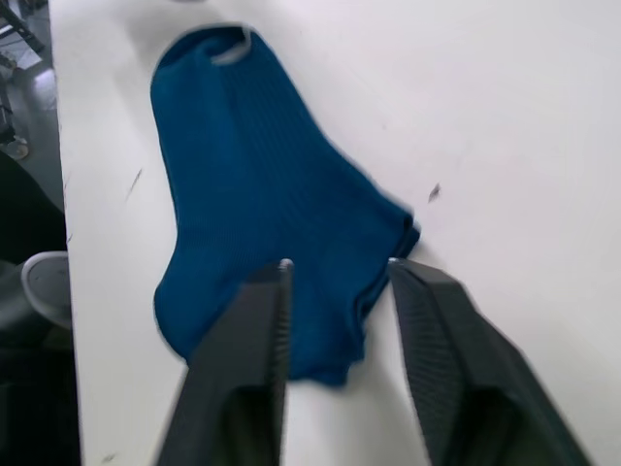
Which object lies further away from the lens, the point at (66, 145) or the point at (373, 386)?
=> the point at (66, 145)
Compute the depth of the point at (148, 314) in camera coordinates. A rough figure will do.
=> roughly 0.16 m
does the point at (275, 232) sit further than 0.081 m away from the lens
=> yes
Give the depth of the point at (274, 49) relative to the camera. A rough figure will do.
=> roughly 0.23 m
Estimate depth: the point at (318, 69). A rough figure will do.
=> roughly 0.21 m
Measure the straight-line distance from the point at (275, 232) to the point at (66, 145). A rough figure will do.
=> roughly 0.17 m
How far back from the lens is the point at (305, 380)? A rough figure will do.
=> roughly 0.13 m
